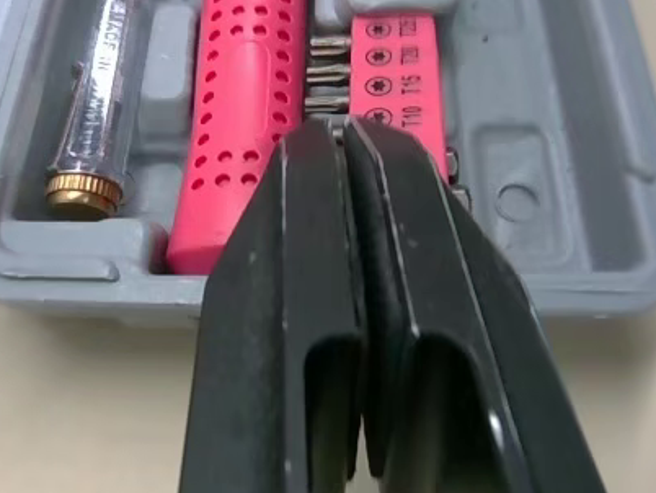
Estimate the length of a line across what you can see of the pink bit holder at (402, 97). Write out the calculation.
True size: about 1.7 cm
Opposite edges: (349, 102), (442, 94)
Size in pixels = sqrt((442 - 349)^2 + (102 - 94)^2) = 93 px
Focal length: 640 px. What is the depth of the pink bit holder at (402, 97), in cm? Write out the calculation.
Depth = focal length * true size / size in pixels = 640 * 1.7 / 93 = 11.7 cm
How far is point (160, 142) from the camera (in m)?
0.12
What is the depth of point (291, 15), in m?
0.13
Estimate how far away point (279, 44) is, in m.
0.12
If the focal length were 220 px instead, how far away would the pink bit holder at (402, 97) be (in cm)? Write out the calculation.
Depth = focal length * true size / size in pixels = 220 * 1.7 / 93 = 4.0 cm
